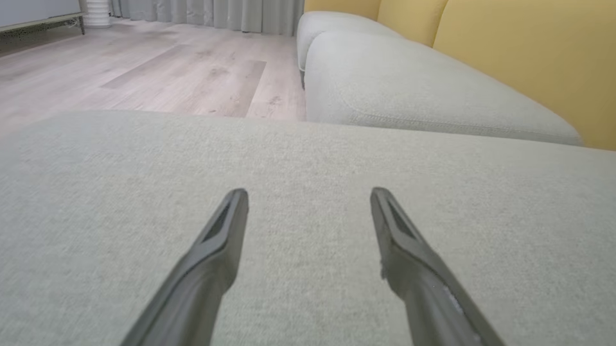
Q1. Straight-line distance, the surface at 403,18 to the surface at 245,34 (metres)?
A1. Around 1.810 m.

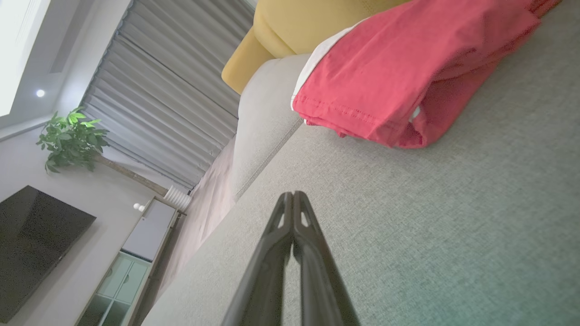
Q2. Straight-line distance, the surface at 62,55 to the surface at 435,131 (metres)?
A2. Around 4.181 m.

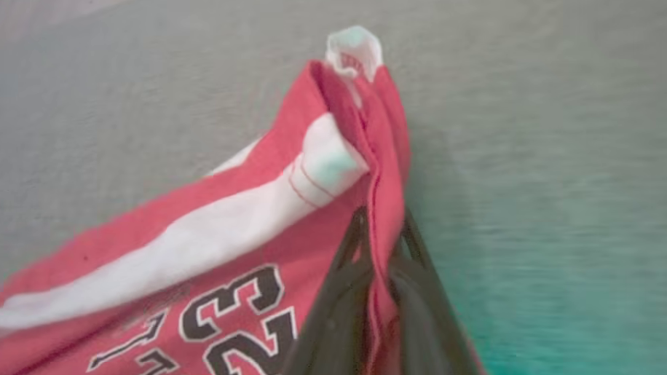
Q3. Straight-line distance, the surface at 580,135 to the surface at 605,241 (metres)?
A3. Around 0.032 m.

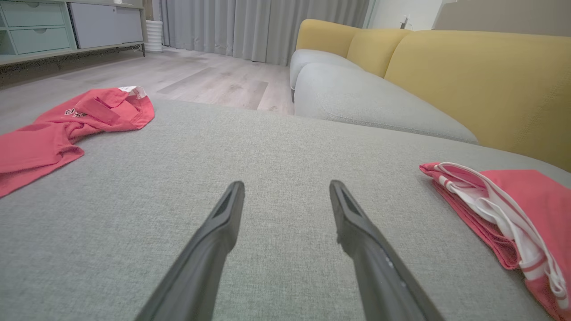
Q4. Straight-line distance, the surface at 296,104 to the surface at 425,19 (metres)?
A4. Around 1.414 m.

